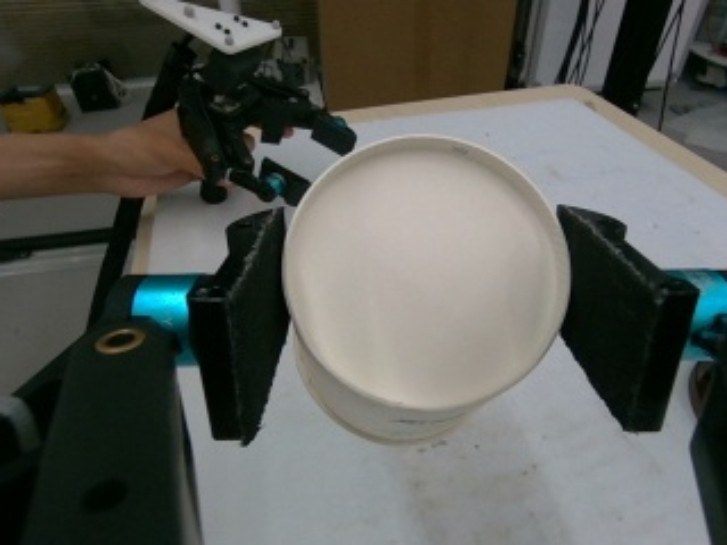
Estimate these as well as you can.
> Depth to the cup near (423, 282), please. Answer in millimeters.
99 mm.
> How far do you reckon pixel (214, 151) is from the cup near (423, 282), in millimeters?
289 mm.
> Tell me the distance from the camera to pixel (5, 260). Answer in millimeters.
1288 mm.
> Does the camera see pixel (151, 44) from a shorter distance than pixel (62, 185)? Answer yes or no.
No.
> Can you tell me which is farther away, pixel (214, 151) or pixel (380, 409)?
Pixel (214, 151).
> Of pixel (137, 28) and pixel (405, 241), which one is farther from the camera?
Pixel (137, 28).
> Estimate the distance that separates pixel (137, 28) and pixel (151, 44). Answer in millimeters.
66 mm.
